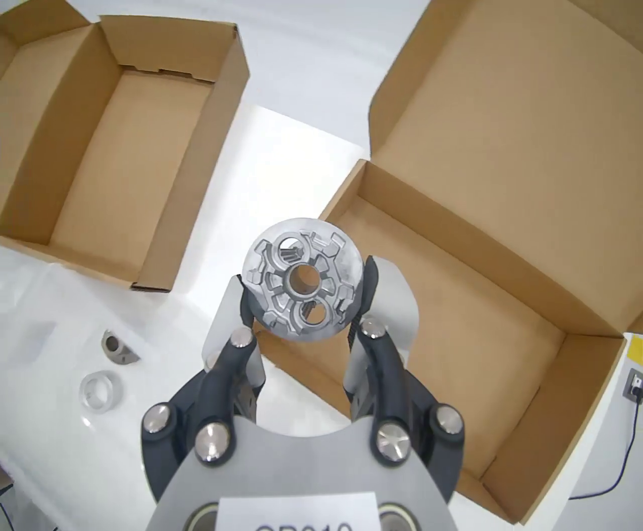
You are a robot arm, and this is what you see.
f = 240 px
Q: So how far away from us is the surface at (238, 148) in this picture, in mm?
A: 328
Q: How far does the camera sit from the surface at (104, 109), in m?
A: 0.332
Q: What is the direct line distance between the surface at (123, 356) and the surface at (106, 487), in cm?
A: 17.6
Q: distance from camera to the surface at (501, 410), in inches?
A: 10.4
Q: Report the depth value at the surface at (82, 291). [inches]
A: 12.0
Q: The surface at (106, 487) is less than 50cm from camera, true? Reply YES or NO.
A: YES
